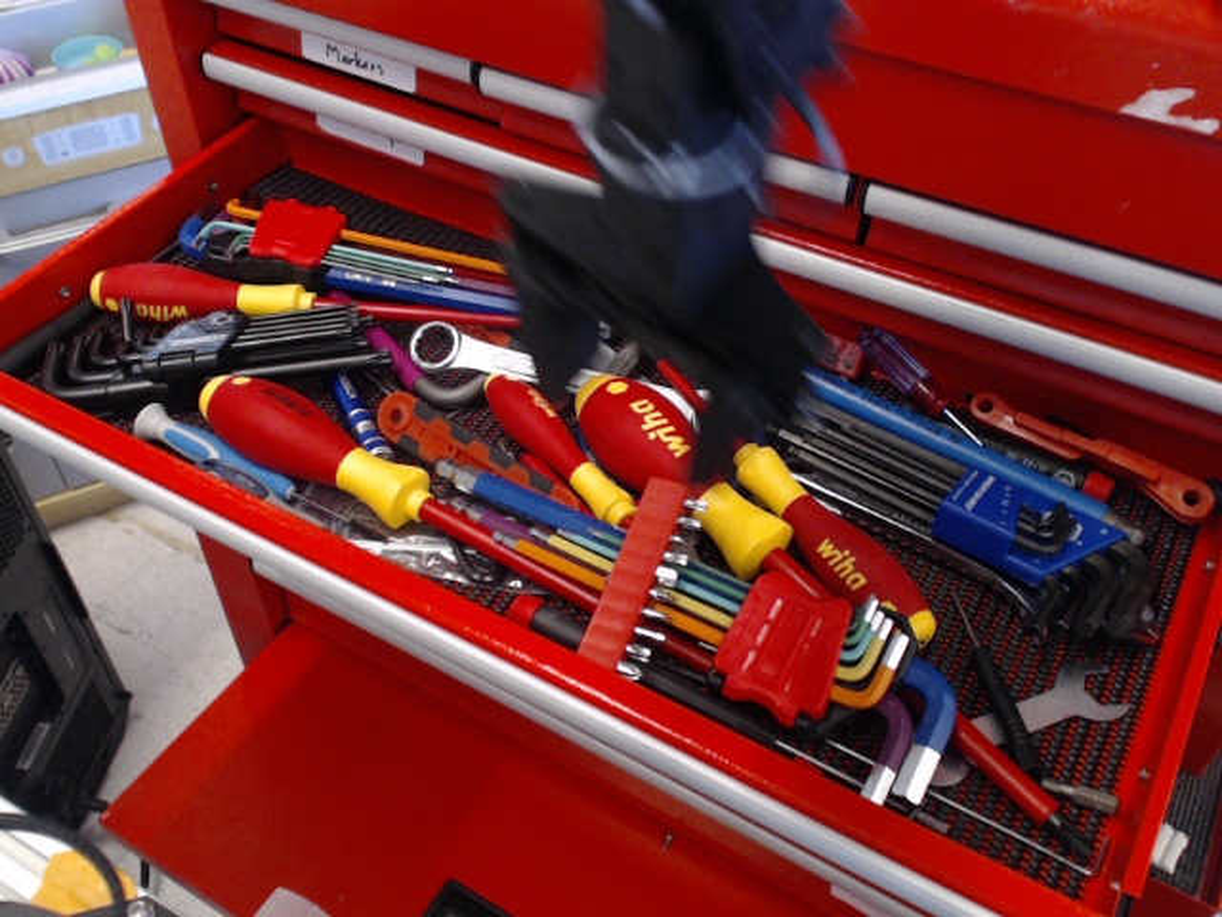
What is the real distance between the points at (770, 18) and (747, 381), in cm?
9.3
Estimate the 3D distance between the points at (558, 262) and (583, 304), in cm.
1.3
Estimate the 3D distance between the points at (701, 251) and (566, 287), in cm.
5.3
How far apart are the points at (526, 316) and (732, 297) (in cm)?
6.2
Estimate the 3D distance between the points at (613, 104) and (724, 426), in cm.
9.0
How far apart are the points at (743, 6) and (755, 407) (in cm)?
11.1
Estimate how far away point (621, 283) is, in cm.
29.5
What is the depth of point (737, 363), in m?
0.298
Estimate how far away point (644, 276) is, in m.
0.287
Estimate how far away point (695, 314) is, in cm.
29.2
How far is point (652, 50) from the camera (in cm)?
23.5
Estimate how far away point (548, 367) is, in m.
0.342
